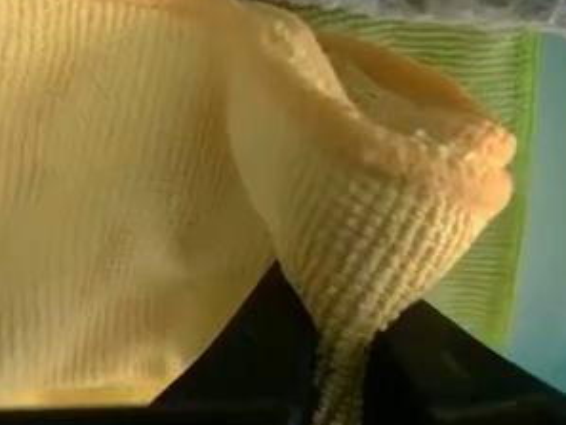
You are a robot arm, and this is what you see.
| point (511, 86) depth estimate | 5.5 in |
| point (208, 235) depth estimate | 4.6 in |
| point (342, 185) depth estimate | 3.2 in |
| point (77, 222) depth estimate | 4.4 in |
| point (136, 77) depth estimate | 4.2 in |
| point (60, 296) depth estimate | 4.5 in |
